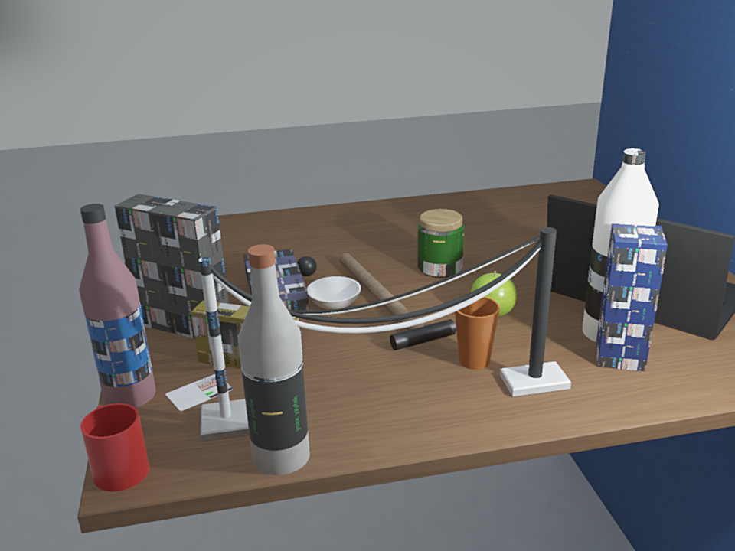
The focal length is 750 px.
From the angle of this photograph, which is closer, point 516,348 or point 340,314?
point 516,348

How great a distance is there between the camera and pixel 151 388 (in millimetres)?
1116

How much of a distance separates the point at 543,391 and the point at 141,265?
676 mm

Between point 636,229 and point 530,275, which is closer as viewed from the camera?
point 636,229

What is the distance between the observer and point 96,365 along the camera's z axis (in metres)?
1.078

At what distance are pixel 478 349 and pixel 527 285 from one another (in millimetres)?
310

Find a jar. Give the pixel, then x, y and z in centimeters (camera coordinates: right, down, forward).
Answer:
[440,242], at (13.7, -6.1, 141.0)

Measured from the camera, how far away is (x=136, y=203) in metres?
1.219

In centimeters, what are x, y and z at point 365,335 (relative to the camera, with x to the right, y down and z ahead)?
(-0.3, 10.1, 126.6)

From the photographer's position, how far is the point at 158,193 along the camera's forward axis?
4380mm

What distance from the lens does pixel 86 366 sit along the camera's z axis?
276.9cm

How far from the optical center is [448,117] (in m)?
5.714

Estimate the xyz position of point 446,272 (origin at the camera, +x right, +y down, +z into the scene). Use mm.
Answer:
(151, -5, 1439)

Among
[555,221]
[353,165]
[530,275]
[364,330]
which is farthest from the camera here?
[353,165]

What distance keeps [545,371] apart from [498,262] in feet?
1.343

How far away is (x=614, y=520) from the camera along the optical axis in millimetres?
2033

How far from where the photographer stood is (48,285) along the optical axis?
11.034 feet

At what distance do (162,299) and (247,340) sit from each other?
0.426 meters

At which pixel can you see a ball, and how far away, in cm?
(307, 265), 144.4 cm
